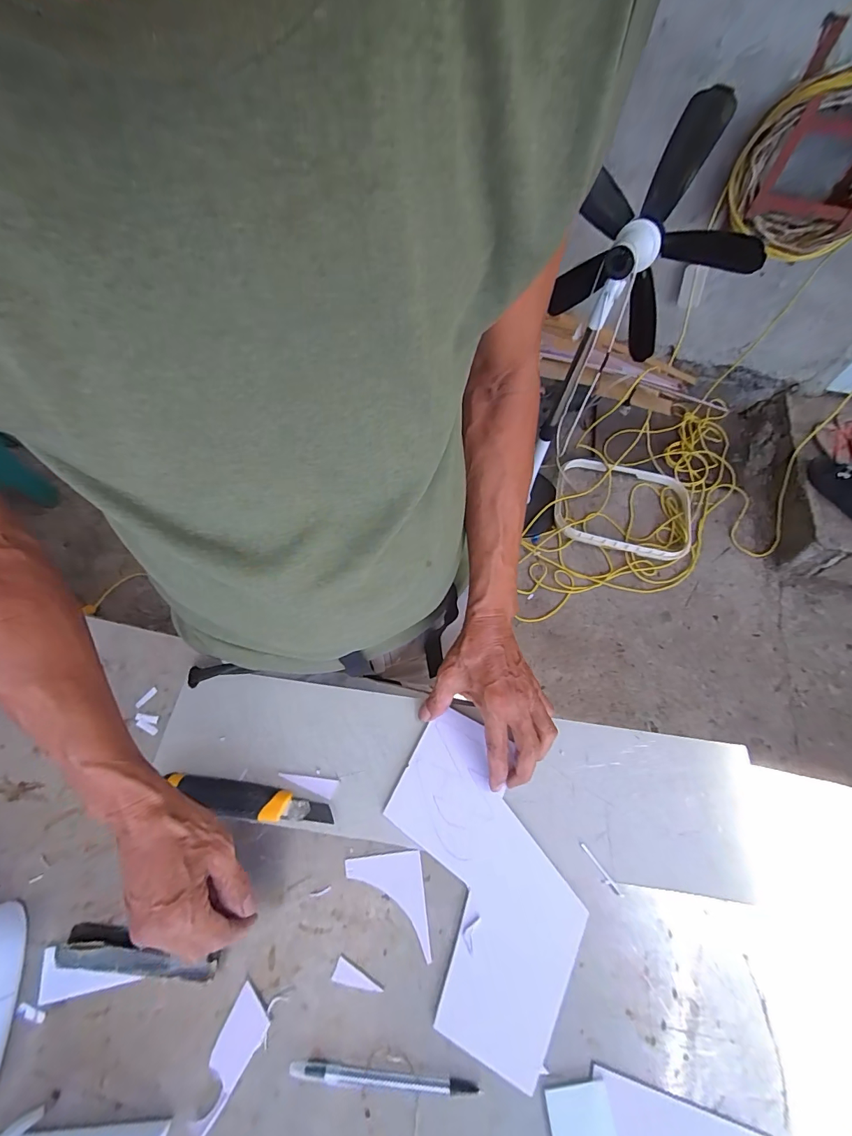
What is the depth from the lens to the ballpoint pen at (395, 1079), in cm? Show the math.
Edge pixels: (289, 1068), (479, 1092)
Real size parallel to the image plane ≈ 15.2 cm
Size in pixels = √((479 − 289)² + (1092 − 1068)²) = 192 px
Focal length ≈ 440 px
Depth = focal length × real size / size in pixels = 440 × 15.2 / 192 = 34.8 cm
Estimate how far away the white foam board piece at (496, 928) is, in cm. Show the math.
Edge pixels: (443, 713), (533, 1094)
Real size parallel to the image plane ≈ 36.5 cm
Size in pixels = √((533 − 443)² + (1094 − 713)²) = 391 px
Depth = focal length × real size / size in pixels = 440 × 36.5 / 391 = 41.1 cm
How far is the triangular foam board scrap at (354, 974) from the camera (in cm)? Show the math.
Edge pixels: (338, 959), (381, 992)
Real size parallel to the image plane ≈ 4.7 cm
Size in pixels = √((381 − 338)² + (992 − 959)²) = 54 px
Depth = focal length × real size / size in pixels = 440 × 4.7 / 54 = 38.3 cm
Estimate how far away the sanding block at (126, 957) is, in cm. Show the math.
Edge pixels: (57, 945), (218, 964)
Real size parallel to the image plane ≈ 13.9 cm
Size in pixels = √((218 − 57)² + (964 − 945)²) = 162 px
Depth = focal length × real size / size in pixels = 440 × 13.9 / 162 = 37.8 cm
